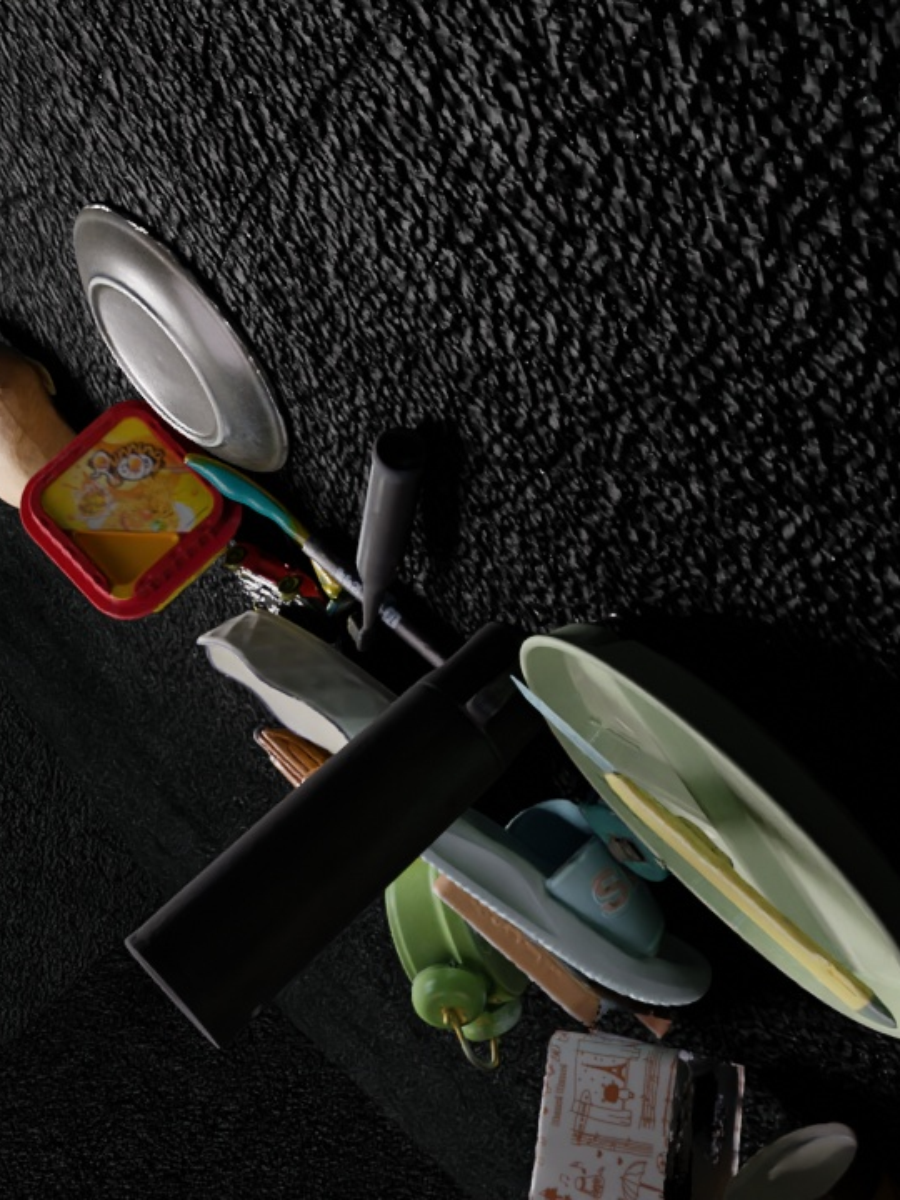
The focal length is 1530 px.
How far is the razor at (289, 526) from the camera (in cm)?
91.0
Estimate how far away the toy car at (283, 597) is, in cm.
97.5
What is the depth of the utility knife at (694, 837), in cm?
63.7
